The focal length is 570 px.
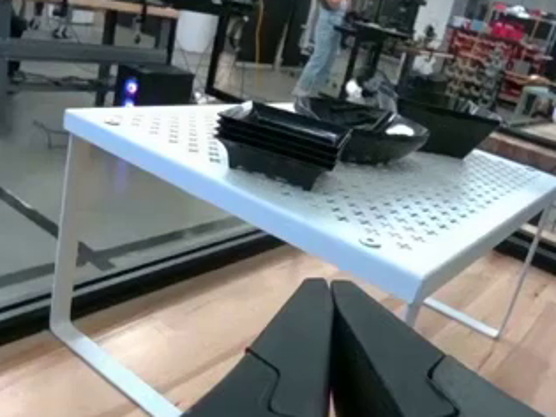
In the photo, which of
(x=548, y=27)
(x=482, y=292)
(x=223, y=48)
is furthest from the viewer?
(x=223, y=48)

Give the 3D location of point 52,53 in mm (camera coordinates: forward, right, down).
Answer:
(3932, -1551, -1060)

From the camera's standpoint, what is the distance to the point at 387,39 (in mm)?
4414

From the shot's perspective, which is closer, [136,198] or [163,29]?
[136,198]

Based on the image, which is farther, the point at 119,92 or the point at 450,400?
the point at 119,92

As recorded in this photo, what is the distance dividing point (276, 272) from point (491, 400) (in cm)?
47.7

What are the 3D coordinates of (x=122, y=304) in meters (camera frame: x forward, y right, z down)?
(0.431, -0.117, 0.072)

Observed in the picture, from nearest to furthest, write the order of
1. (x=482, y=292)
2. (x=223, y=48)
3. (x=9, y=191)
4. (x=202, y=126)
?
(x=202, y=126) < (x=482, y=292) < (x=9, y=191) < (x=223, y=48)

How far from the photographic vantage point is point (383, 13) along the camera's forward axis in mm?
4400

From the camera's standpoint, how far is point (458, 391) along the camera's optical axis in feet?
0.212

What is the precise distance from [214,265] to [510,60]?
429.0 cm

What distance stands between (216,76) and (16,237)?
293.3 centimetres

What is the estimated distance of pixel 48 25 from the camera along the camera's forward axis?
4.500 meters

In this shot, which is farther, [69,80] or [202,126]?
[69,80]

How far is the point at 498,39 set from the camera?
13.876 ft

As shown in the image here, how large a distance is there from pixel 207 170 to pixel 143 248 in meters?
2.165

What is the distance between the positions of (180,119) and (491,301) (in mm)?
391

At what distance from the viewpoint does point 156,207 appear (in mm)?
2806

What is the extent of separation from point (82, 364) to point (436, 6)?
4564 mm

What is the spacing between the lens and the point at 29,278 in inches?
78.92

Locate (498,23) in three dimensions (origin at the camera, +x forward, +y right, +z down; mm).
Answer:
(4209, 1634, -1367)

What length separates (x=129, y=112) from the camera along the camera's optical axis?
352 mm

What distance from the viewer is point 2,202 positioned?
2515 millimetres
